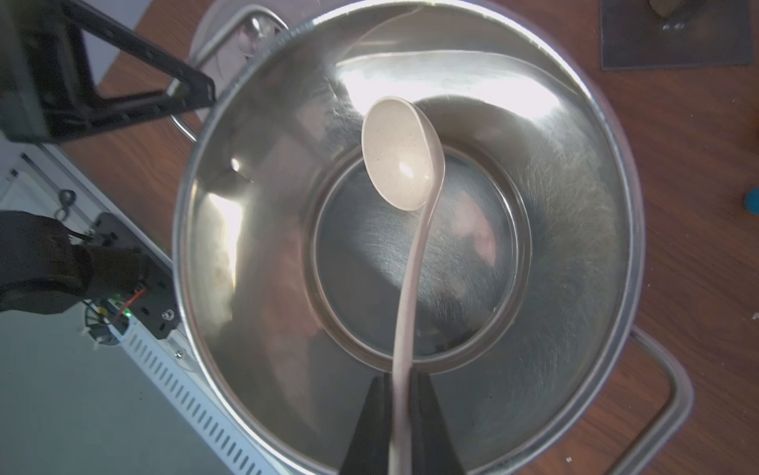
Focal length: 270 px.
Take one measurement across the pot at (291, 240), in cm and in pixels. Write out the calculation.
Actual span ≈ 26.0 cm
Edges: (173, 237), (644, 236)
Span in the image = √((644 − 173)² + (237 − 236)²) = 471 px
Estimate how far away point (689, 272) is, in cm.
25.9
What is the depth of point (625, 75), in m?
0.288
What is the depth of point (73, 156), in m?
0.450
